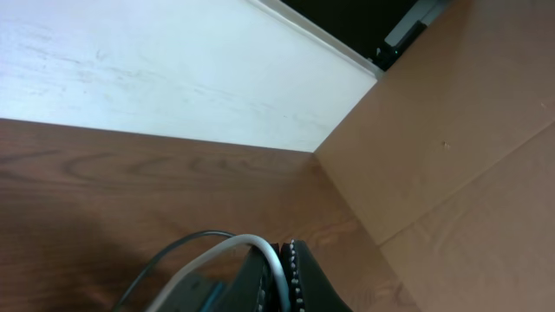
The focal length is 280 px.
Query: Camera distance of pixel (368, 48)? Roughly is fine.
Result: 87 cm
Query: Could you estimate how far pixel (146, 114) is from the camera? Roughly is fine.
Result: 59 cm
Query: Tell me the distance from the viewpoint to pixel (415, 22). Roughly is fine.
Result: 86 cm
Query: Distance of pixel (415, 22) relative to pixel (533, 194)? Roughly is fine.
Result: 57 cm
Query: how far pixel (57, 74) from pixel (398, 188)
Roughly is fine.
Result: 87 cm
